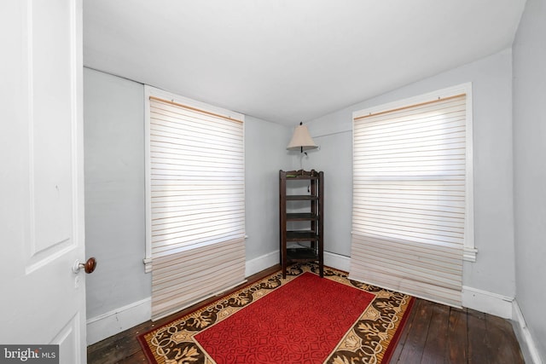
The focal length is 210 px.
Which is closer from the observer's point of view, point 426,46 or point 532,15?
point 532,15

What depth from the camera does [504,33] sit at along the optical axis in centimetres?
165

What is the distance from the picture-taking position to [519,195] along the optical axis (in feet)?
5.49

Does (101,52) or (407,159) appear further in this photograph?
(407,159)

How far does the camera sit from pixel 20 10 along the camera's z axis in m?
0.59

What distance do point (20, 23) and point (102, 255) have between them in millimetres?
1649

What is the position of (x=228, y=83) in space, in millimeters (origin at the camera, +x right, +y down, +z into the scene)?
(-432, -946, 1995)

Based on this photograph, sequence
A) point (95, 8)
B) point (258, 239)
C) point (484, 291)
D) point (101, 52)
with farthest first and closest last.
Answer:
point (258, 239)
point (484, 291)
point (101, 52)
point (95, 8)

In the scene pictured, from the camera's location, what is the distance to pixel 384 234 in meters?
2.51

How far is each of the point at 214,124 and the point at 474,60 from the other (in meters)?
2.69

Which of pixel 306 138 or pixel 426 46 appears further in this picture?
pixel 306 138

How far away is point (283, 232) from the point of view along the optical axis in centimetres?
269

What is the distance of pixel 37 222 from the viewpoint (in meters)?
0.64

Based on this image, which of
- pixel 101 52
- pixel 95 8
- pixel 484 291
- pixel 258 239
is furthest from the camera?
pixel 258 239

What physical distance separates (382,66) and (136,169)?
245 centimetres

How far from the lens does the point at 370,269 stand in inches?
101

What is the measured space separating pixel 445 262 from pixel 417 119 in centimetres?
154

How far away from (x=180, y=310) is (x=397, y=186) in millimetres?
2702

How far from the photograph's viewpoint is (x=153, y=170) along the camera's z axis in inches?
76.5

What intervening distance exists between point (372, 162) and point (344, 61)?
128 cm

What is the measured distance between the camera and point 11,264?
54 centimetres

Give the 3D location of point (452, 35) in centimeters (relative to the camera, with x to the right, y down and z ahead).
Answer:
(140, -114, 161)

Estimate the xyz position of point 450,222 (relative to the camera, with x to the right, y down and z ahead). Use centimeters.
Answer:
(181, 41, 211)
